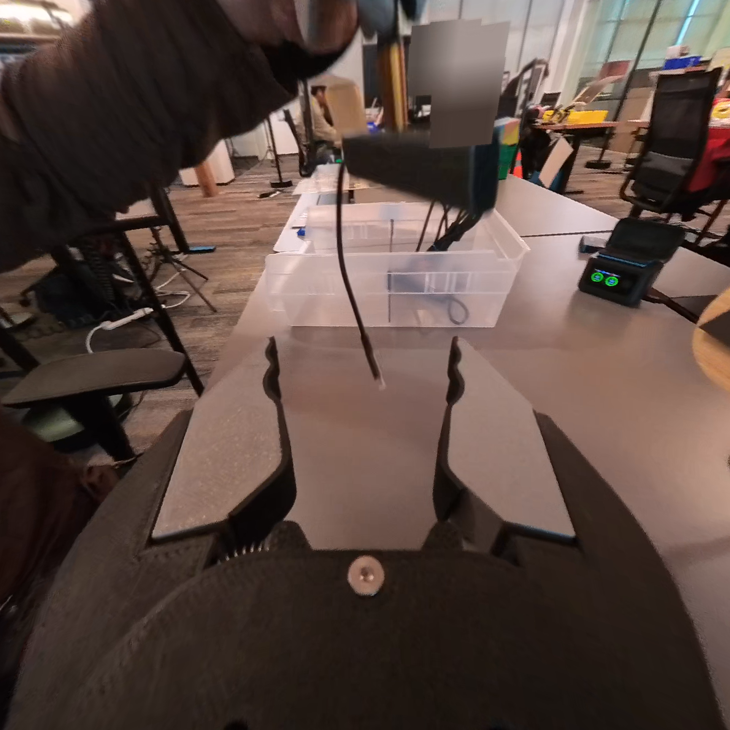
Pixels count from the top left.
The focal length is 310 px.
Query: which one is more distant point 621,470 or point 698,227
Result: point 698,227
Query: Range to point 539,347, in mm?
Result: around 355 millimeters
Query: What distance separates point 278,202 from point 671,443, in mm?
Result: around 4747 millimeters
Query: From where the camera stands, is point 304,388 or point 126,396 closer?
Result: point 304,388
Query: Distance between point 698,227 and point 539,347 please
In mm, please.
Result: around 3298 millimeters
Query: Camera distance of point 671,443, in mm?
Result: around 251 millimeters
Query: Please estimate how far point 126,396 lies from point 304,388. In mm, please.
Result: around 1404 millimeters
